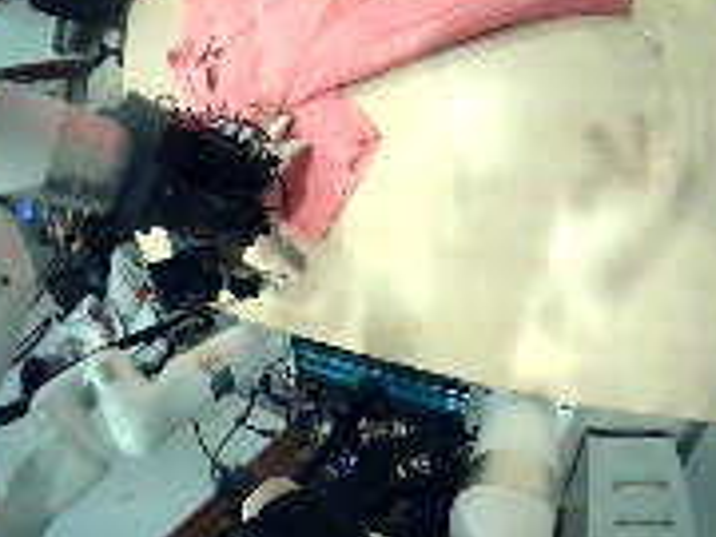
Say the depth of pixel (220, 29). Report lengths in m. 0.352
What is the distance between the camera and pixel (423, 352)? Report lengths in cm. 34.5
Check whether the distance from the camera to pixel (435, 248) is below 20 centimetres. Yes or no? no
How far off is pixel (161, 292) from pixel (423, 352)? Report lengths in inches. 11.8
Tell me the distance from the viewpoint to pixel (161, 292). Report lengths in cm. 28.4
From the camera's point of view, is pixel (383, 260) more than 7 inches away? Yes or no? yes
